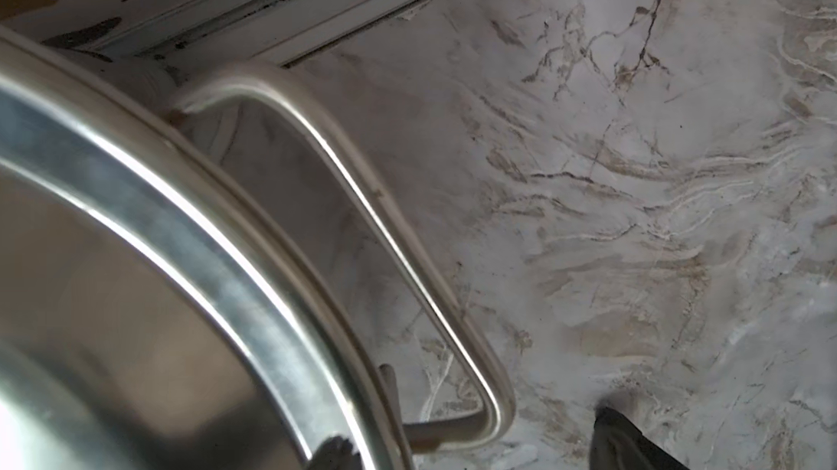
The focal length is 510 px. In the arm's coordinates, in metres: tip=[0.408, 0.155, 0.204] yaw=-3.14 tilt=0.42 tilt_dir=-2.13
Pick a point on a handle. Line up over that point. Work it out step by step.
Handle: at (250, 80)
Spot straight below the gripper: (397, 223)
Gap right in the image ≈ -0.039 m
Gap up in the image ≈ 0.065 m
Image right, in the arm's axes = (cos(yaw), sin(yaw)) = (cos(-3.14), sin(-3.14)) = (-1.000, -0.002)
Image up, in the arm's axes = (-sin(yaw), cos(yaw)) = (0.002, -1.000)
Move = gap right * image right + gap up * image up = -0.039 * (-1.000, -0.002) + 0.065 * (0.002, -1.000) = (0.039, -0.065) m
Goal = tip + move = (0.408, 0.155) + (0.039, -0.065) = (0.447, 0.090) m
Distance to move = sqrt(0.039^2 + (-0.065)^2) = 0.076 m
Lined up before moving (within 0.02 m)? 0.076 >= 0.02, so no
